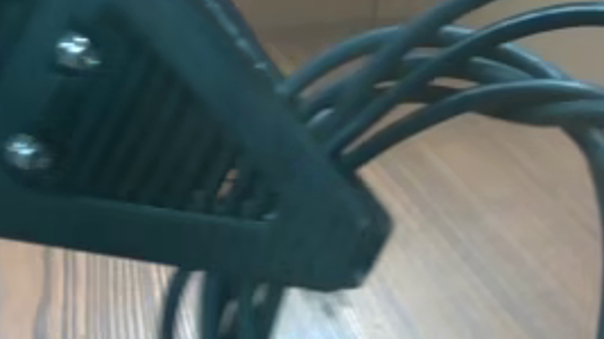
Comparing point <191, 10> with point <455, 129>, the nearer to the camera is point <191, 10>.
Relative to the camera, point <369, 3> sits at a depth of 1067 millimetres.
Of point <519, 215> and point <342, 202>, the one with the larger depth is point <519, 215>.
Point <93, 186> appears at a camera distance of 131 millimetres.
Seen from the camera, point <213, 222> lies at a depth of 125 millimetres.
